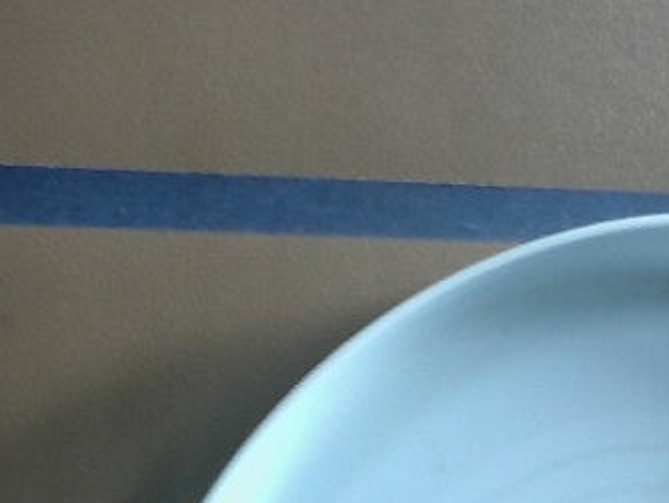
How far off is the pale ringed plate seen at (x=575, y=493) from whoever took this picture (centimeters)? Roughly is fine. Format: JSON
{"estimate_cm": 17}
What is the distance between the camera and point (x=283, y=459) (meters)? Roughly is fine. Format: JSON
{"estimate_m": 0.15}
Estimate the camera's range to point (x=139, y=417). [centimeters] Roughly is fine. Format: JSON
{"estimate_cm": 16}
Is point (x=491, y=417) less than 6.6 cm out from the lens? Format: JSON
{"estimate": false}
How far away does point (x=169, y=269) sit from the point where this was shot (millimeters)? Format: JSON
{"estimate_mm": 159}
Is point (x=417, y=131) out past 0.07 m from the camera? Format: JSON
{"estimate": true}
